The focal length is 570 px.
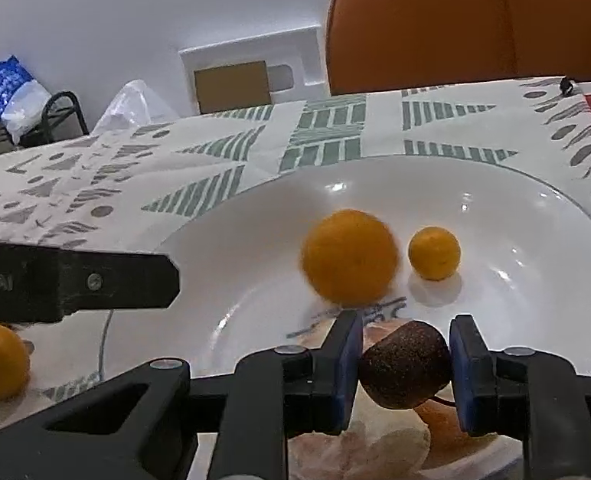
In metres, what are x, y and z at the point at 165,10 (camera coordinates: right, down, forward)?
(-0.440, -0.716, 1.704)

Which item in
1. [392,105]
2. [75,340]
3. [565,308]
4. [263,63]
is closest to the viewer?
[565,308]

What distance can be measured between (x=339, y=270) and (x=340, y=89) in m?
0.451

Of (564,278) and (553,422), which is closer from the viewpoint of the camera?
(553,422)

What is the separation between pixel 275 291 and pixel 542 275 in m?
0.127

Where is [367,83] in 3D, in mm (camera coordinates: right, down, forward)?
(82, -184, 650)

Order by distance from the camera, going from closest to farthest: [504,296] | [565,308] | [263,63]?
1. [565,308]
2. [504,296]
3. [263,63]

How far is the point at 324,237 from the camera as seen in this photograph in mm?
248

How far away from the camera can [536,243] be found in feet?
0.761

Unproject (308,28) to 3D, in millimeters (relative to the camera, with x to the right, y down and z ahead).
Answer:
(26, -626, 1628)

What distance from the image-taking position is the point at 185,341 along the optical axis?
0.821 ft

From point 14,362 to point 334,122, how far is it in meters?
0.307

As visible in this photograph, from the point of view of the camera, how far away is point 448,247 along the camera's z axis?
249 millimetres

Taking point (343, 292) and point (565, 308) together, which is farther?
point (343, 292)

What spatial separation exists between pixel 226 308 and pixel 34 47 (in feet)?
6.518

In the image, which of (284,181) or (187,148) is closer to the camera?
(284,181)

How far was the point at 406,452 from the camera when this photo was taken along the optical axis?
0.162 m

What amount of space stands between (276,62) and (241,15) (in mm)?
186

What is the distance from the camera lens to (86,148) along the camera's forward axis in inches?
21.73

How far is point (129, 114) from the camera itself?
169.4cm

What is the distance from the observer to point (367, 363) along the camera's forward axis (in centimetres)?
11.9

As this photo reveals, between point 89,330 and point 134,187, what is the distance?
0.534 feet

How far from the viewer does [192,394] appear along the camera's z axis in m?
0.091
